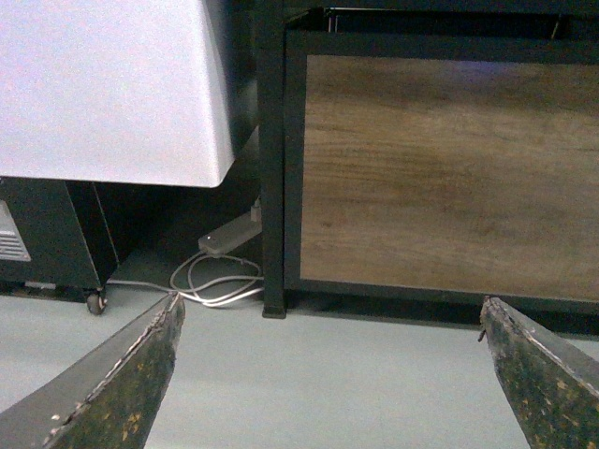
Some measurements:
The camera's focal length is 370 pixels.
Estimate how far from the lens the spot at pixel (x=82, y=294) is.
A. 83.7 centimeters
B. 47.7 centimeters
A. 83.7 centimeters
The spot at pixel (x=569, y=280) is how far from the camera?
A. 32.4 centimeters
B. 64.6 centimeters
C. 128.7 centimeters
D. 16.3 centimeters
B. 64.6 centimeters
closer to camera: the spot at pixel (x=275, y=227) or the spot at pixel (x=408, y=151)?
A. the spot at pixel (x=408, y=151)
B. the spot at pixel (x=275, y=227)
A. the spot at pixel (x=408, y=151)
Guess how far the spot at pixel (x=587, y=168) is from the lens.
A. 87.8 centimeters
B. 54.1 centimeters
B. 54.1 centimeters
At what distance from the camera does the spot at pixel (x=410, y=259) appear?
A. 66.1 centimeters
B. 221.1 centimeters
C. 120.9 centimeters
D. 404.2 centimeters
A. 66.1 centimeters
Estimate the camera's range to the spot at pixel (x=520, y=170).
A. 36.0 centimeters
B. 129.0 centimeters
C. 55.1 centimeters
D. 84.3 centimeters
C. 55.1 centimeters
